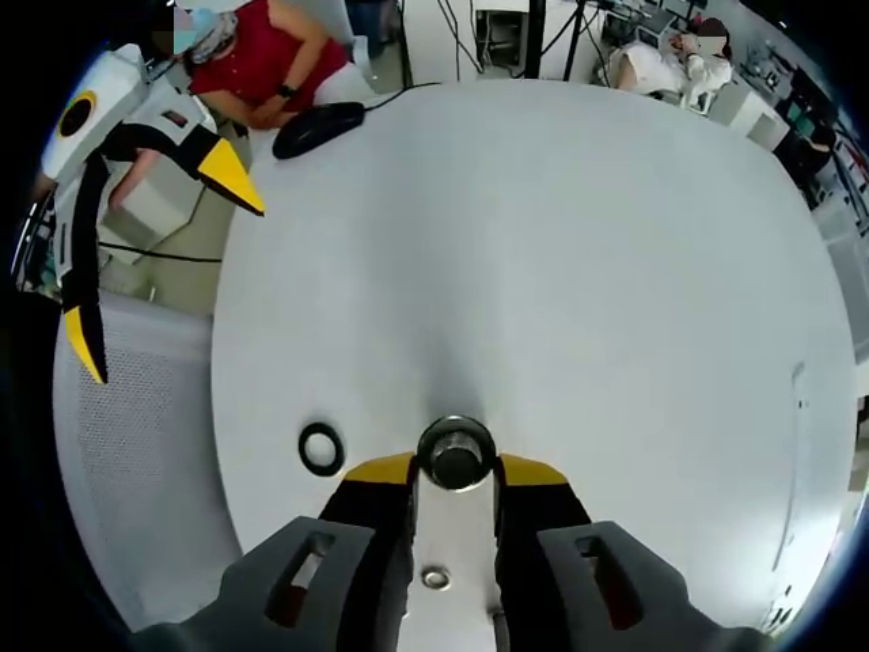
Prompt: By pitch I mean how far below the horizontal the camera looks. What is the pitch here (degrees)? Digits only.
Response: 72

